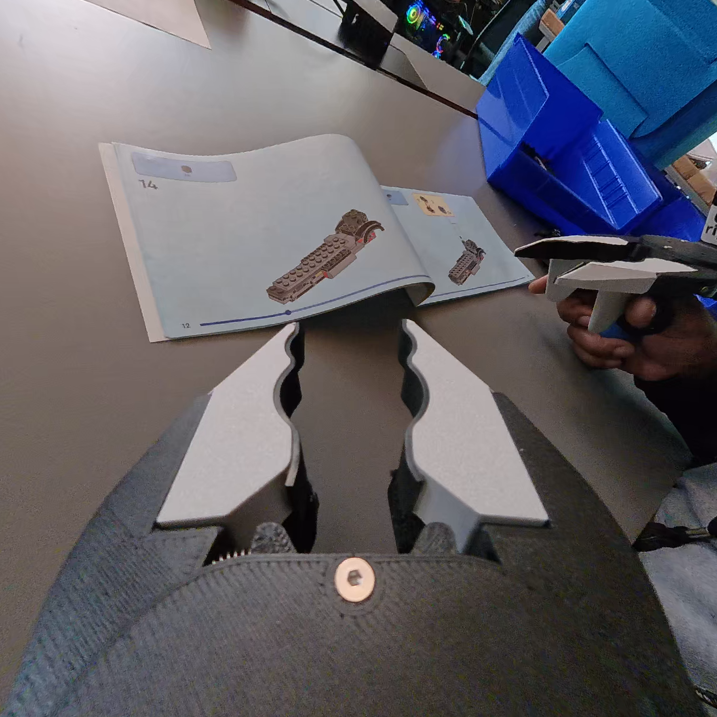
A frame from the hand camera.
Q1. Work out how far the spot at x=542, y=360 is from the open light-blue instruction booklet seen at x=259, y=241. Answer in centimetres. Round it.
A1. About 27 centimetres.

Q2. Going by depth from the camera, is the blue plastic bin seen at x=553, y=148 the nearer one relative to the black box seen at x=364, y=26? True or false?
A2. False.

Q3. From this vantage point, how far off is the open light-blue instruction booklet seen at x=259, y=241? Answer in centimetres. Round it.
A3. About 20 centimetres.

